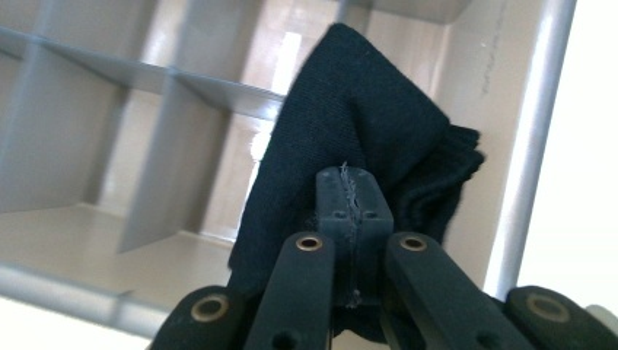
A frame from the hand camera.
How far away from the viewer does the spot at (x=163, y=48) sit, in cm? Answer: The spot at (x=163, y=48) sits about 17.9 centimeters away.
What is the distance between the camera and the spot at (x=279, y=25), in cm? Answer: The spot at (x=279, y=25) sits about 17.8 centimeters away.
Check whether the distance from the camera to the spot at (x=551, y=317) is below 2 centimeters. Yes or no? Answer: no
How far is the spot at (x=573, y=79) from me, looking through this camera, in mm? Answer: Close to 171 millimeters.
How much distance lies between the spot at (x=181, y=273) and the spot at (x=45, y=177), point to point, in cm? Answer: Looks like 8.8 centimeters.
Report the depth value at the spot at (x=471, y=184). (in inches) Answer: 3.9 inches, roughly.
